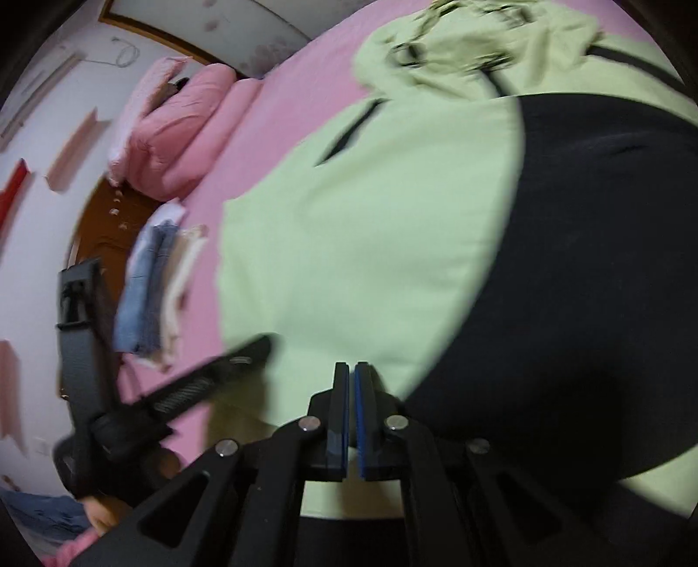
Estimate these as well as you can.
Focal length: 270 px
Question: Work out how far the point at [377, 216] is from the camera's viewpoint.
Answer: The camera sees the point at [377, 216] at a depth of 0.14 meters.

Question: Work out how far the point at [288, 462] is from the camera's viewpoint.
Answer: The camera sees the point at [288, 462] at a depth of 0.06 meters.

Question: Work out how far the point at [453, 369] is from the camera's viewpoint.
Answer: The camera sees the point at [453, 369] at a depth of 0.10 meters.

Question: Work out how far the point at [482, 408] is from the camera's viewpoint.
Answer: The camera sees the point at [482, 408] at a depth of 0.09 meters.

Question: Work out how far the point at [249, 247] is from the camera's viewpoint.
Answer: The camera sees the point at [249, 247] at a depth of 0.23 meters.

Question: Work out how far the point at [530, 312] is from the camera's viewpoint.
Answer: The camera sees the point at [530, 312] at a depth of 0.08 meters.

